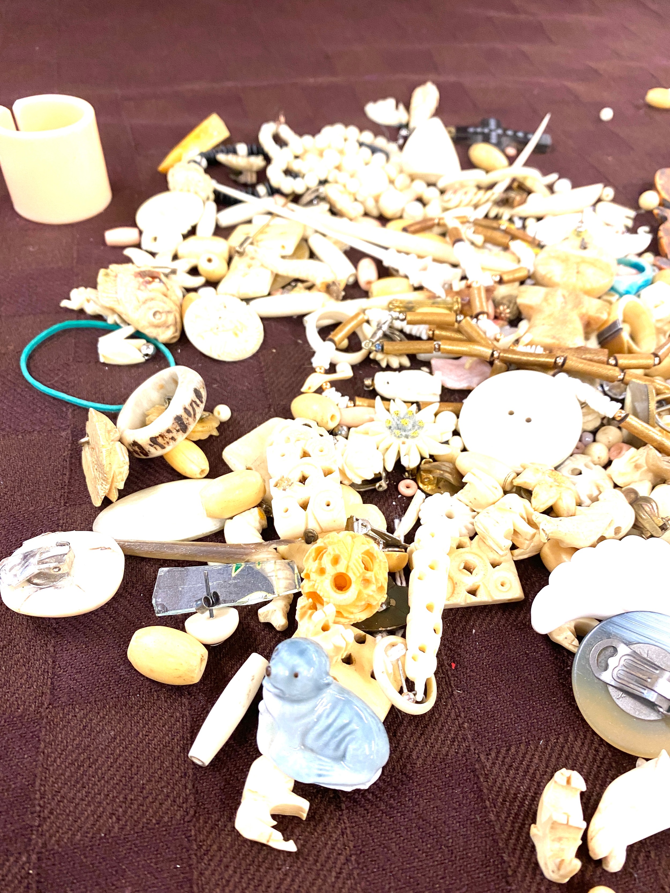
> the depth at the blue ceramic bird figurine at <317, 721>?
Roughly 205 mm.
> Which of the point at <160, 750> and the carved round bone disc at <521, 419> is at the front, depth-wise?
The point at <160, 750> sits closer.
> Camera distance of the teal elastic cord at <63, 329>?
308 mm, roughly.
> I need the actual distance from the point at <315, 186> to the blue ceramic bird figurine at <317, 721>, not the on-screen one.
Around 219 mm.
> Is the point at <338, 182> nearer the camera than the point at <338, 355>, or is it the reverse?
Closer: the point at <338, 355>
